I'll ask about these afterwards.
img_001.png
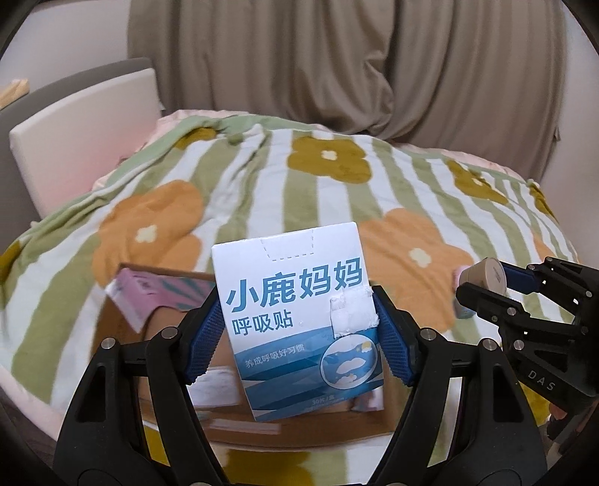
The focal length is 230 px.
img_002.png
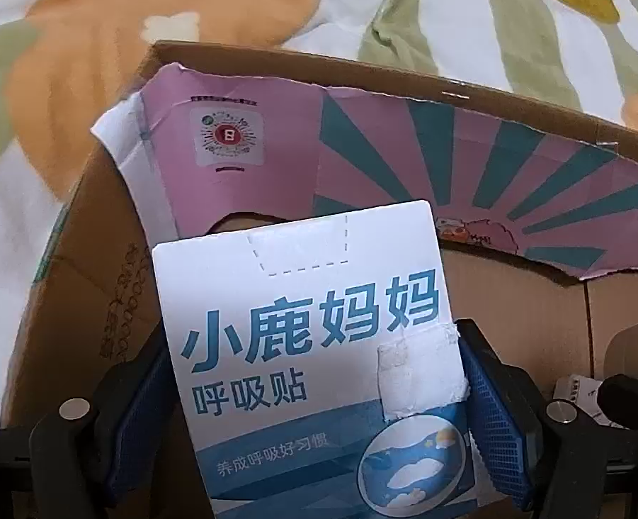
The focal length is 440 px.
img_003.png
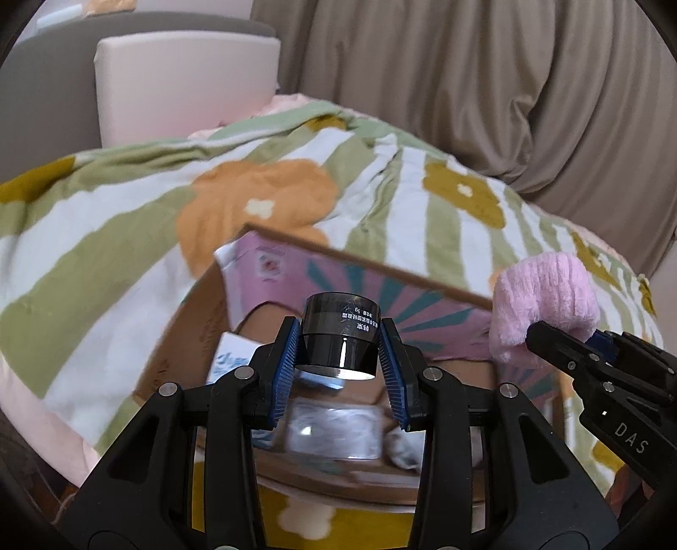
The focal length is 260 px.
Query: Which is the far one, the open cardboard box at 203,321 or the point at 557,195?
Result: Comparing the open cardboard box at 203,321 with the point at 557,195, the object at greater depth is the point at 557,195.
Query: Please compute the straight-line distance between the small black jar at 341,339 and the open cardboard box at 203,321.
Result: Taking depth into account, the small black jar at 341,339 and the open cardboard box at 203,321 are 5.3 inches apart.
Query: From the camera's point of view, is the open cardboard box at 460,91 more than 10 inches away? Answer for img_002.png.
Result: no
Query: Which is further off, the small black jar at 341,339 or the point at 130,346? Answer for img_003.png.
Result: Looking at the small black jar at 341,339 and the point at 130,346, the one further back is the point at 130,346.
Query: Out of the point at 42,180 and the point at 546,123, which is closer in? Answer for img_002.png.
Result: Between the point at 42,180 and the point at 546,123, the one closer to the camera is the point at 546,123.
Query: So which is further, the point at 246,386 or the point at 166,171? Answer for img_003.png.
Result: Out of the point at 246,386 and the point at 166,171, the one further from the camera is the point at 166,171.
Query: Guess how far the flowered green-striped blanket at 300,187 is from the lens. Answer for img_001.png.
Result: The range from the camera to the flowered green-striped blanket at 300,187 is 20.1 inches.
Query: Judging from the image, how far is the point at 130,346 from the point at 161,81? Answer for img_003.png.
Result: The 3D distance between the point at 130,346 and the point at 161,81 comes to 22.3 inches.
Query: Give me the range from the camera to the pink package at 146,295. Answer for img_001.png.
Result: The depth of the pink package at 146,295 is 10.3 inches.
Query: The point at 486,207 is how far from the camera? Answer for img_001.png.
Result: The range from the camera to the point at 486,207 is 19.5 inches.
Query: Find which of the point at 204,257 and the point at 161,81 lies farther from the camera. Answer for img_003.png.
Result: As for the point at 204,257 and the point at 161,81, the farther away is the point at 161,81.
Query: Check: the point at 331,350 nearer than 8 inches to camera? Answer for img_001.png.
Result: yes
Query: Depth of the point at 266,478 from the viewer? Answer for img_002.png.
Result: The point at 266,478 sits 3.4 inches from the camera.
